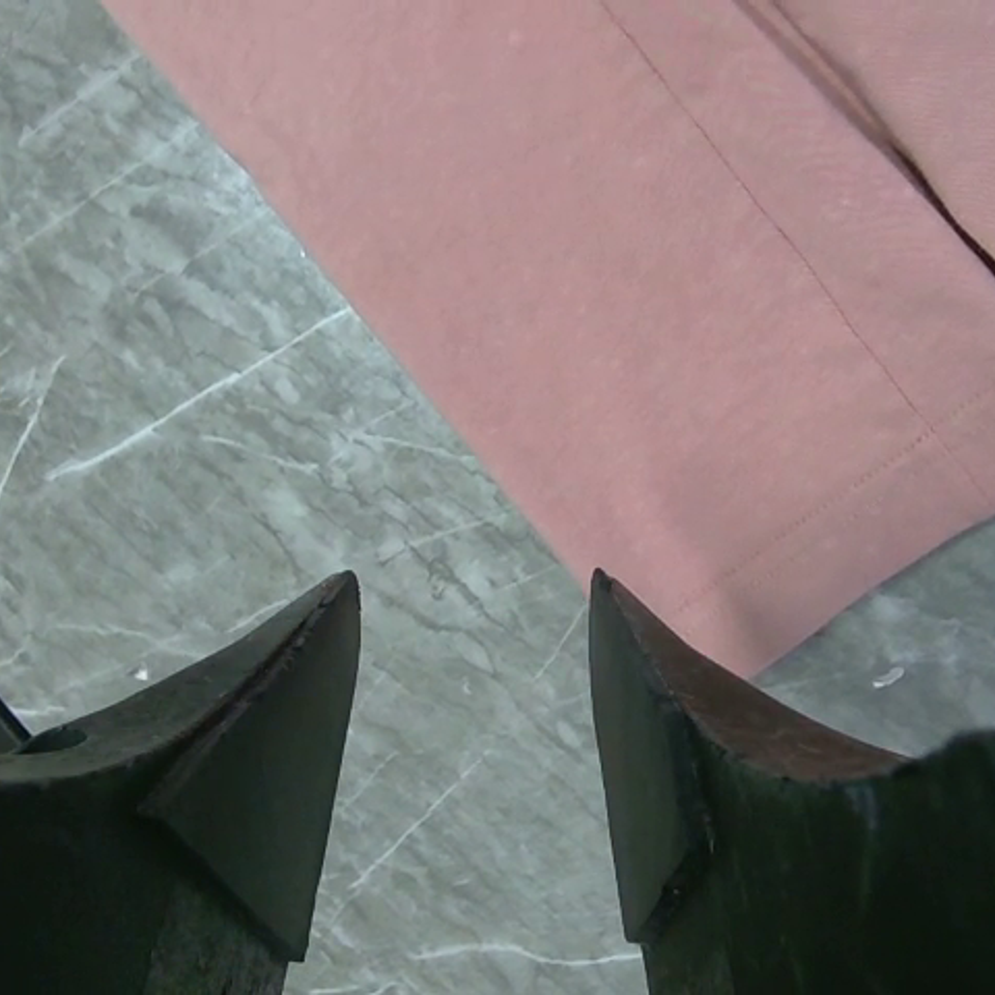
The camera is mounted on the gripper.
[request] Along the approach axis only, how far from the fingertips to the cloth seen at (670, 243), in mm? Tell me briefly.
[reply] Approximately 103 millimeters.
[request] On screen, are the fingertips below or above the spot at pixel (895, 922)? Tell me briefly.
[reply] In the image, the fingertips are above the spot at pixel (895, 922).
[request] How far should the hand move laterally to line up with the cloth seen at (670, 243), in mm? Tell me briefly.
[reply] 49 millimeters to the right, roughly.
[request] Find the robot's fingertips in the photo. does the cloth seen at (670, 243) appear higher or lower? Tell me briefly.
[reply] In the photo, the cloth seen at (670, 243) appears higher than the robot's fingertips.
